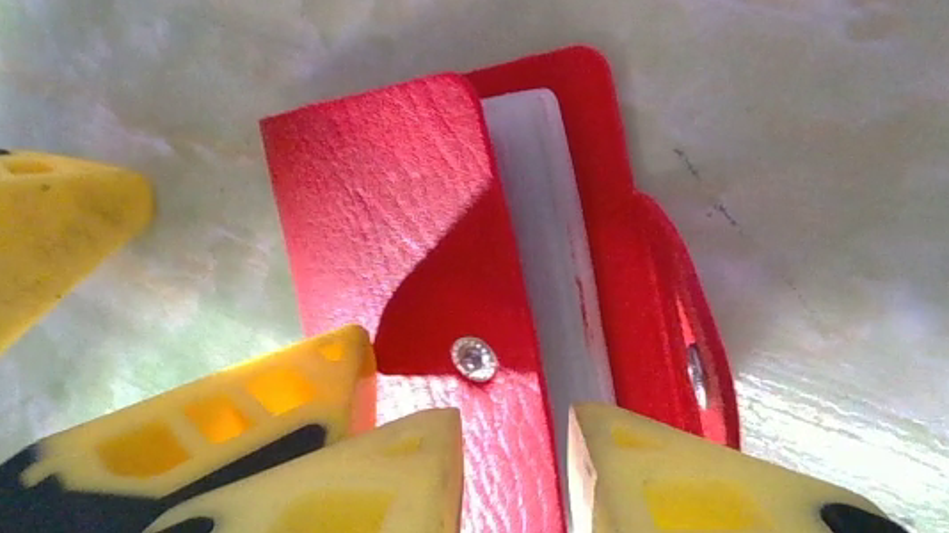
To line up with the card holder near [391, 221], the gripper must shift left.
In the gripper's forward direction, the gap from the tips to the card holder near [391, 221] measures 0.049 m.
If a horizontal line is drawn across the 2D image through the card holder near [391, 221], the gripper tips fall below it.
